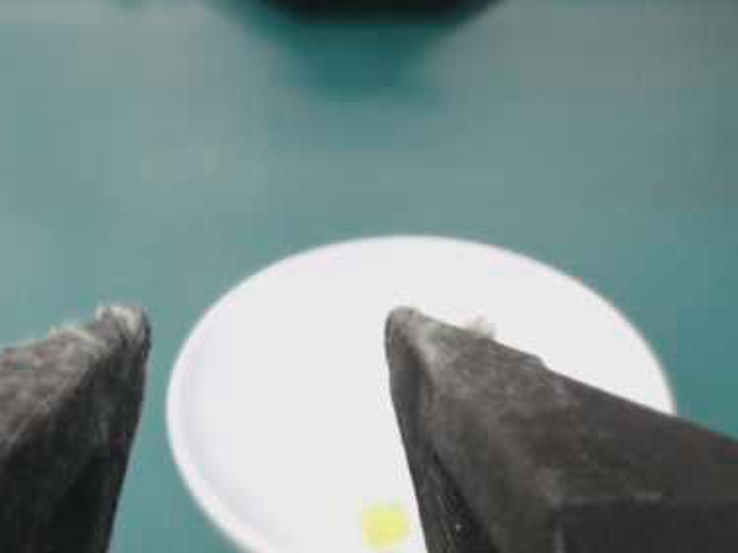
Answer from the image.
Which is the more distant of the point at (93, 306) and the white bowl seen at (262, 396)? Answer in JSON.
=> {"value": "point at (93, 306)"}
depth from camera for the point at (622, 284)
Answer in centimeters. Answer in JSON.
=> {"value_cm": 53.8}
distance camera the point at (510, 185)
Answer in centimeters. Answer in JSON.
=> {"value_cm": 59.1}
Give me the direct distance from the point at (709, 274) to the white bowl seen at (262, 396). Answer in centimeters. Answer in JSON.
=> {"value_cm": 21.4}
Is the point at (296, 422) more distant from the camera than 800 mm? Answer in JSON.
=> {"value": false}
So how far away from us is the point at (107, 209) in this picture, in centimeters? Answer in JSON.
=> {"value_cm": 56.8}
